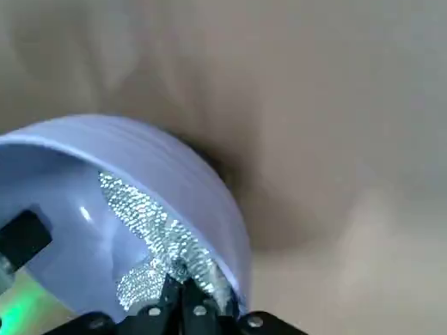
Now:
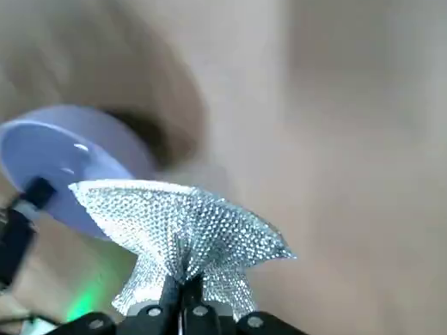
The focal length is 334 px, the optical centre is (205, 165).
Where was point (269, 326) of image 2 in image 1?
on the gripper
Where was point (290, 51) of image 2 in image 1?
out of view
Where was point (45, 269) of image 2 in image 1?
out of view
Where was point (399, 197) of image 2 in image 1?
out of view
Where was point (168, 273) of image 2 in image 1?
moved
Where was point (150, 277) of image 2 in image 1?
moved
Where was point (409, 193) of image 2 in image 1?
out of view
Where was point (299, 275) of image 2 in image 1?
out of view
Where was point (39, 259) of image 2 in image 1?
out of view
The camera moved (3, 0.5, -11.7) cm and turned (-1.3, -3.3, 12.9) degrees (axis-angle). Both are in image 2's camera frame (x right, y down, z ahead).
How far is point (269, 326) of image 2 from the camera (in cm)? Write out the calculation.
Match in image 1: it moves with the camera, so can't triangulate
Estimated depth ≈ 9.8 cm
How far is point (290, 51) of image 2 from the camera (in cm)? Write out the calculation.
Match in image 1: out of view, so can't triangulate
Estimated depth ≈ 19.5 cm
